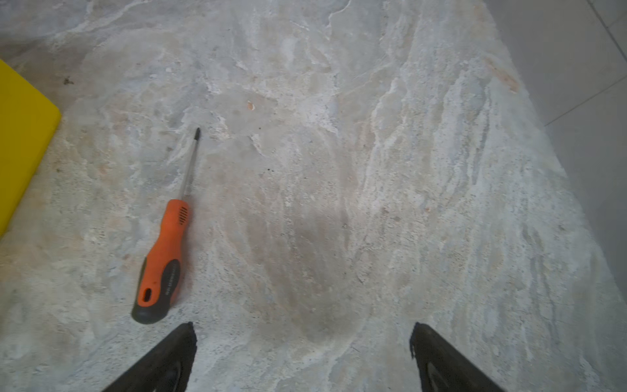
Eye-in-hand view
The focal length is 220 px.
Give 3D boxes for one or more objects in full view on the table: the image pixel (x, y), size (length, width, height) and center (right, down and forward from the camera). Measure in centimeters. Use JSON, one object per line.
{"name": "orange screwdriver", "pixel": [160, 274], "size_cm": [13.0, 2.1, 2.5], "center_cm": [-10.5, 1.9, 16.7]}

